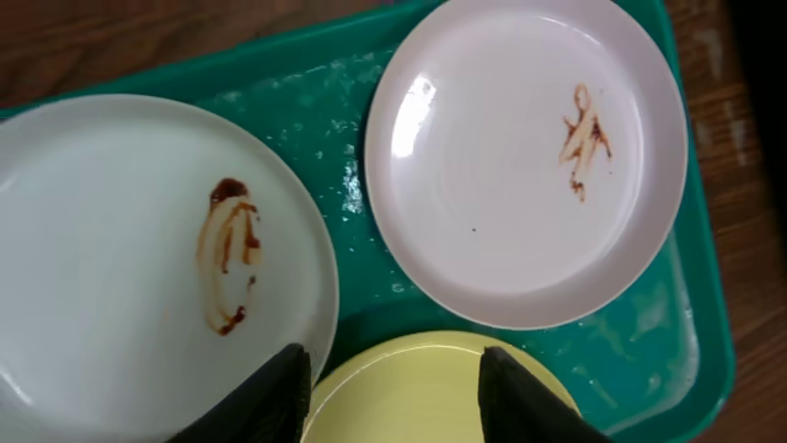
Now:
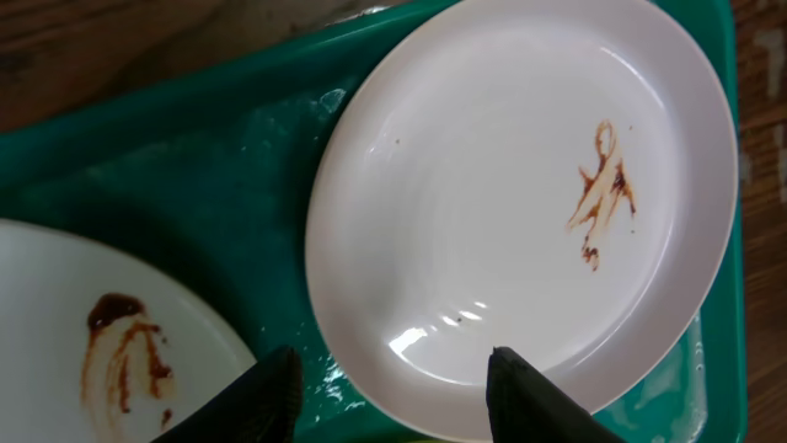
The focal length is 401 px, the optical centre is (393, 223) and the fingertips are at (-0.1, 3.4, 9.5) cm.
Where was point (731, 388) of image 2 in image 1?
[717, 337]
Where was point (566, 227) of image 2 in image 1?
[555, 161]
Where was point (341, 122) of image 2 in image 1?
[387, 71]
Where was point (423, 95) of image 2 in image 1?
[443, 57]
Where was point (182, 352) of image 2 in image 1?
[269, 230]
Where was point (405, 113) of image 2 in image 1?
[431, 69]
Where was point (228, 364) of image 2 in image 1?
[301, 246]
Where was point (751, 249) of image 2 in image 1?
[720, 204]
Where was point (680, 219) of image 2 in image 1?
[648, 167]
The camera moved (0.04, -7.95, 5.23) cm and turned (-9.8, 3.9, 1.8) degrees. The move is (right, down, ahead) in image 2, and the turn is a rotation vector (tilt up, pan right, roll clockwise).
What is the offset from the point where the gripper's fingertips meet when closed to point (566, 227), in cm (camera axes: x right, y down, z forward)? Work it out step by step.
Same point in image 1: (555, 161)
Lens distortion: small
Corrected for the turn = (555, 161) rotated by (9.8, -3.9, -1.8) degrees = (527, 86)
Parallax in y = 86 - 227 = -141 px
Pixels from centre = 86 - 223 = -137 px
Depth = (focal length * move down - pixels from centre * move ahead) / parallax = (401 * (-7.95) - (-137) * 5.23) / (-141) = (-3187.95 - (-716.51)) / (-141) = -2471.44 / (-141) = 17.5 cm
Right of the camera = (x - centre x) * depth / focal length = (566 - 393) * 17.5 / 401 = 7.5 cm
Down from the camera = (y - centre y) * depth / focal length = (227 - 223) * 17.5 / 401 = 0.2 cm
Offset = (right, down, depth) - fingertips = (7.5, 0.2, 17.5) - (-0.1, 3.4, 9.5) = (7.6, -3.2, 8.0) cm
Is that point where the fingertips would close? no
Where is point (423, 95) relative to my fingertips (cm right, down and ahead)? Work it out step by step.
Same point in image 1: (443, 57)
Lens distortion: small
Corrected for the turn = (443, 57) rotated by (9.8, -3.9, -1.8) degrees = (412, -30)
Parallax in y = -30 - 95 = -125 px
Pixels from centre = -30 - 223 = -253 px
Depth = (focal length * move down - pixels from centre * move ahead) / parallax = (401 * (-7.95) - (-253) * 5.23) / (-125) = (-3187.95 - (-1323.19)) / (-125) = -1864.76 / (-125) = 14.9 cm
Right of the camera = (x - centre x) * depth / focal length = (423 - 393) * 14.9 / 401 = 1.1 cm
Down from the camera = (y - centre y) * depth / focal length = (95 - 223) * 14.9 / 401 = -4.8 cm
Offset = (right, down, depth) - fingertips = (1.1, -4.8, 14.9) - (-0.1, 3.4, 9.5) = (1.2, -8.2, 5.4) cm
Is that point where the fingertips would close? no
